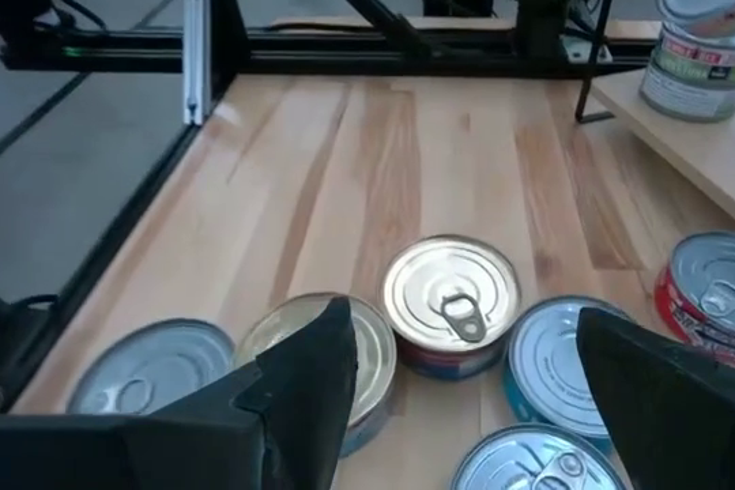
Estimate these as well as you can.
In the wrist camera view, aligning the jaws with the silver-lidded blue can near (568, 361) takes a move of 6.6 cm to the right and 8.9 cm down.
The side-to-side move that centers the gripper on the red-labelled can near (731, 294) is 17.8 cm to the right.
Moving straight along its axis, the tool tip reaches the level of the gold-lidded can near (452, 300) after 13.7 cm.
